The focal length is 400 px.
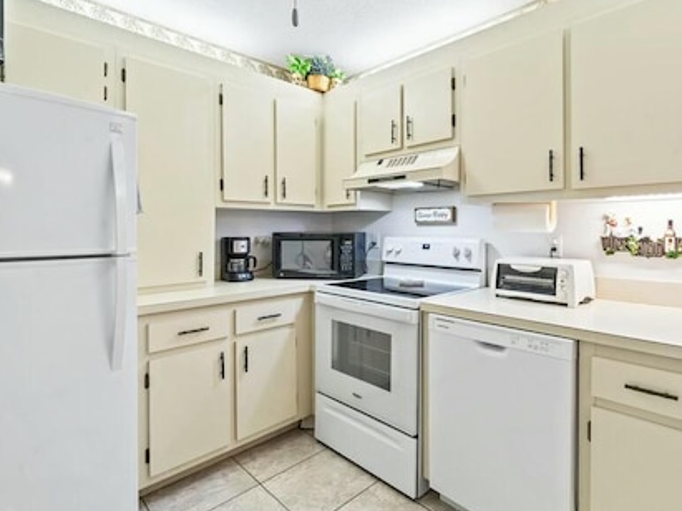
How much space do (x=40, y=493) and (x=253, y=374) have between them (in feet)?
3.03

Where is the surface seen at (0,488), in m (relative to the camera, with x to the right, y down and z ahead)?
(-1.00, 0.70, 1.40)

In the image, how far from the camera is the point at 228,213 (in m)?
2.79

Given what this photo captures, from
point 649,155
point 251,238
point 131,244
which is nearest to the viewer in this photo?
point 649,155

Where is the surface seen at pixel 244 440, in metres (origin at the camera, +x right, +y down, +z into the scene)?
(-0.47, 0.97, 2.23)

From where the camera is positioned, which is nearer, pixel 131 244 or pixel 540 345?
pixel 540 345

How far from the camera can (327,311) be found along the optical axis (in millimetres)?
2252

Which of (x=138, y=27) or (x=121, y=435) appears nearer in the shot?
(x=121, y=435)

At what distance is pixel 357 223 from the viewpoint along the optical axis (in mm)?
3003

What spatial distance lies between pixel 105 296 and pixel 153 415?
69 centimetres

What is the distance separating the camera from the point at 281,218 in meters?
3.01

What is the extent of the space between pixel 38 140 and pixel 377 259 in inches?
73.7

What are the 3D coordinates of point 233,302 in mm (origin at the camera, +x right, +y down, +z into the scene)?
(-517, 237, 2147)

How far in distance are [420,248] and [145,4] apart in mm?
2064

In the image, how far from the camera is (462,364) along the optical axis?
157cm

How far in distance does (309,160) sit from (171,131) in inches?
33.1

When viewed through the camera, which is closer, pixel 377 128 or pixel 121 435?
pixel 121 435

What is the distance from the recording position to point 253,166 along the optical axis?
2.51m

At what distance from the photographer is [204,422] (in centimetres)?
209

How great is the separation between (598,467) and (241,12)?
276cm

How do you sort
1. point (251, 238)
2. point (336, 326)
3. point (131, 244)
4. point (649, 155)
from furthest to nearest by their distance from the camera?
point (251, 238), point (336, 326), point (131, 244), point (649, 155)

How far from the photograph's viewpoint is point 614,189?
139 cm

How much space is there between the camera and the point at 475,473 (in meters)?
1.54
